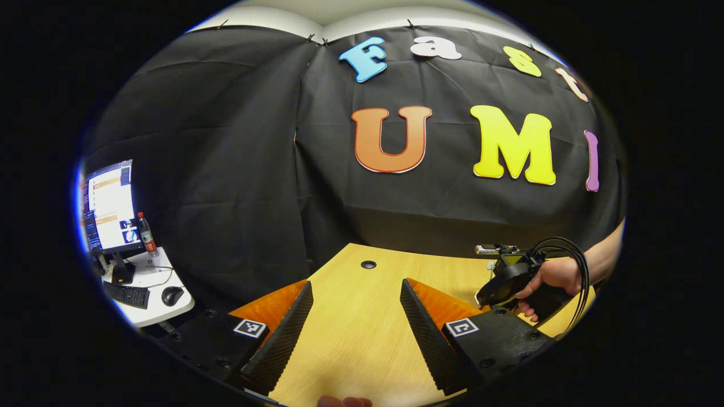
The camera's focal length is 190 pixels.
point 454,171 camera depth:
55 cm
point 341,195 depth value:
70 cm
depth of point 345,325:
30 cm
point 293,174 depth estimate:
68 cm
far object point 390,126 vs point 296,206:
point 296,206
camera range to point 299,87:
61 cm
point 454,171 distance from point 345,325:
59 cm
